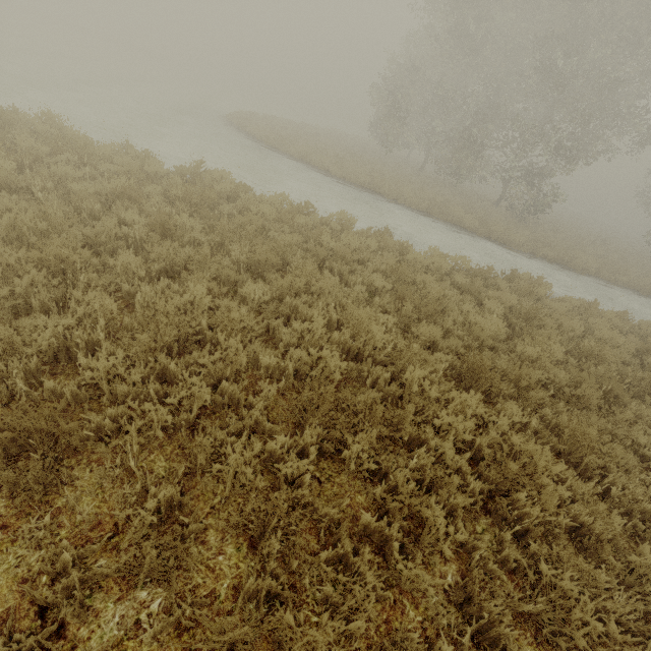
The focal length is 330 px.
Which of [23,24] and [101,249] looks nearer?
[101,249]

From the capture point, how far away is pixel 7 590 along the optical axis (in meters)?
2.17

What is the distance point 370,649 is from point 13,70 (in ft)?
87.9

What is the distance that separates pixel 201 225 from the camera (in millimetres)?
6586

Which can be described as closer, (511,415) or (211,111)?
(511,415)

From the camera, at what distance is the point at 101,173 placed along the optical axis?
26.1 ft

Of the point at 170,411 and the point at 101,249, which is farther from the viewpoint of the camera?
the point at 101,249

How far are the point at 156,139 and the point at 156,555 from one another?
52.8 ft

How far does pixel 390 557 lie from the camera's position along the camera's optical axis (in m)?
2.96

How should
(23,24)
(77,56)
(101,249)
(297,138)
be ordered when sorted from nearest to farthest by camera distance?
(101,249) → (297,138) → (77,56) → (23,24)

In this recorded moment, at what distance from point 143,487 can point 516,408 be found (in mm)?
4759

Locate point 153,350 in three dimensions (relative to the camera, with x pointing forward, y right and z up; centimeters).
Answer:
(380, -201, -29)

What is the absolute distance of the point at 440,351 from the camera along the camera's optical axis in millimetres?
6035

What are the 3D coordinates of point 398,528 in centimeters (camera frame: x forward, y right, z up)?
(290, 65, -181)

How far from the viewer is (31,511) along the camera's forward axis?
2535 mm

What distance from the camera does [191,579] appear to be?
8.18 feet

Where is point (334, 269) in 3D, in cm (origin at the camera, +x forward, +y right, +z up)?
(734, 20, 127)

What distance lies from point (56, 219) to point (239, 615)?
5652mm

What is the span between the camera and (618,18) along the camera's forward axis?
16.6m

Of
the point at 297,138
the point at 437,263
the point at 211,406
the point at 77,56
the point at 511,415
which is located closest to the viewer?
the point at 211,406

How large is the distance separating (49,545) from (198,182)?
8538mm

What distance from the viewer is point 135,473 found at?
2.97 metres
